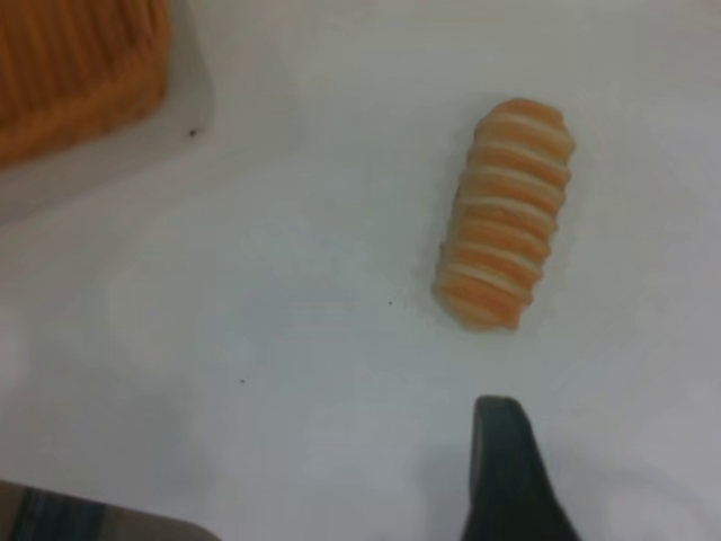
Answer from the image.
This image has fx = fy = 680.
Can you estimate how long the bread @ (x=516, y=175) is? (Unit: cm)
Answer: 14.3 cm
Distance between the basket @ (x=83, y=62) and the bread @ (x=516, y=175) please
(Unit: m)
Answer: 0.287 m
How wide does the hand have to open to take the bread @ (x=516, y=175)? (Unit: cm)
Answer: 6.1 cm
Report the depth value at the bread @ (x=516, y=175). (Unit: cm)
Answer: 40.0 cm
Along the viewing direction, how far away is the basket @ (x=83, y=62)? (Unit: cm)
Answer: 45.1 cm
